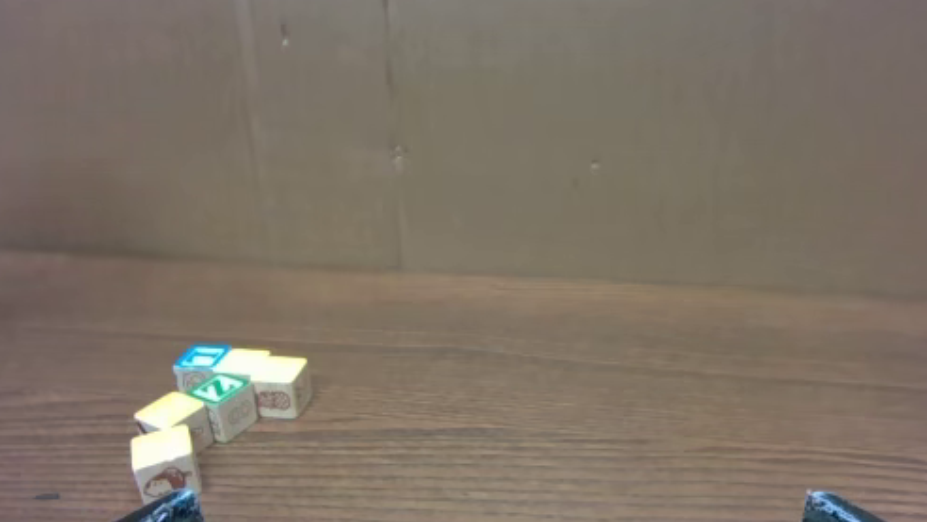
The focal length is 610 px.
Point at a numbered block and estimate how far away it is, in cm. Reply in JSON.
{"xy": [161, 451], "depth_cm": 33.7}
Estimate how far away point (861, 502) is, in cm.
34.5
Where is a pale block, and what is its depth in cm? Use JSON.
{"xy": [178, 409], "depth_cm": 37.3}
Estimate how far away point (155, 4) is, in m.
0.567
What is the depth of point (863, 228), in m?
0.571
